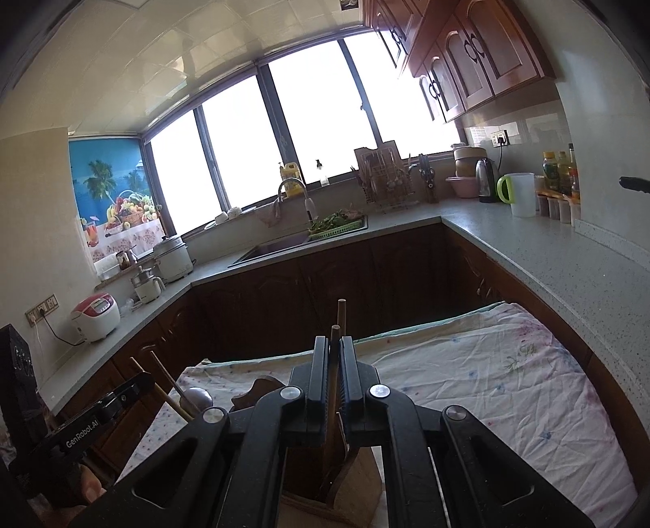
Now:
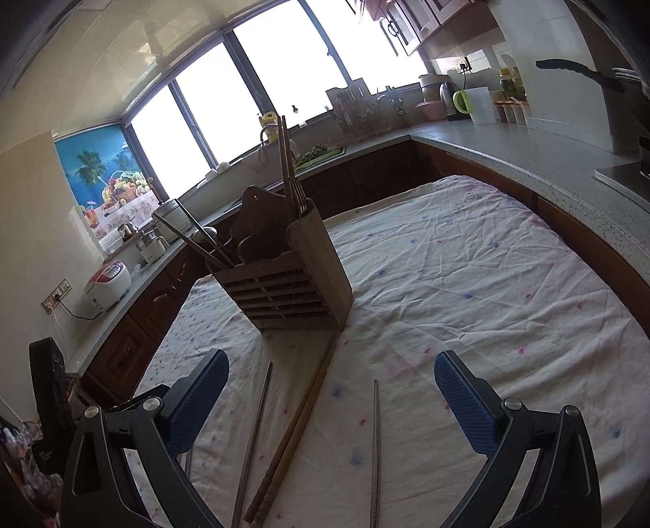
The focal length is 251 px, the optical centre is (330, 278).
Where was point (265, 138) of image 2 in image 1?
[283, 191]
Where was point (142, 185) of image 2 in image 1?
[150, 211]
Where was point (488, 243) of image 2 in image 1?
[541, 433]
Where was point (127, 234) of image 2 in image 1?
[125, 263]
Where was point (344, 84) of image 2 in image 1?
[374, 144]
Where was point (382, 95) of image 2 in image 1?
[413, 164]
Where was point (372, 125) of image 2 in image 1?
[398, 196]
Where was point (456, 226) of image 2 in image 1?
[508, 399]
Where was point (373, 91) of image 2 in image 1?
[402, 156]
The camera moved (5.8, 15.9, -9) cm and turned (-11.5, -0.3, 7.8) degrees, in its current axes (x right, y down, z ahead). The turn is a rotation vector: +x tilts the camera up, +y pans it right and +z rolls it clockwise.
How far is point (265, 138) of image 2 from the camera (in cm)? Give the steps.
Match in image 1: (283, 191)
Lens distortion: too large to triangulate
Estimated depth ≈ 159.9 cm
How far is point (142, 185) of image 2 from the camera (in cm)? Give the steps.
Match in image 1: (150, 211)
Lens distortion: too large to triangulate
Estimated depth ≈ 175.8 cm
